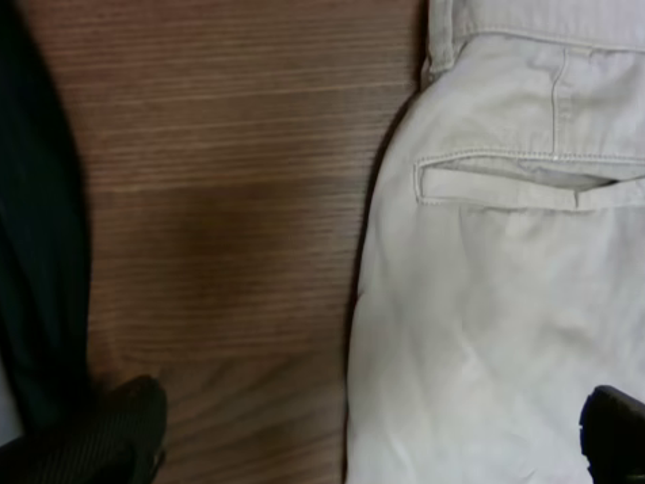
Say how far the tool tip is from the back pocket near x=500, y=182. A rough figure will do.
0.16 meters.
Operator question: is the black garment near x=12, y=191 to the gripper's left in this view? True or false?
True.
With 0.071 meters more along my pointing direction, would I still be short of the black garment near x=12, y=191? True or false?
True.
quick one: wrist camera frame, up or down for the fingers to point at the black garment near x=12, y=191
Up.
